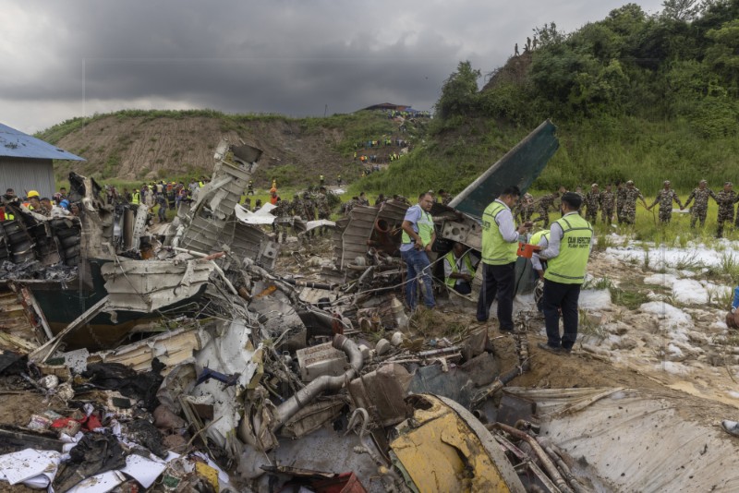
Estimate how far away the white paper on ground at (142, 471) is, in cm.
309.8
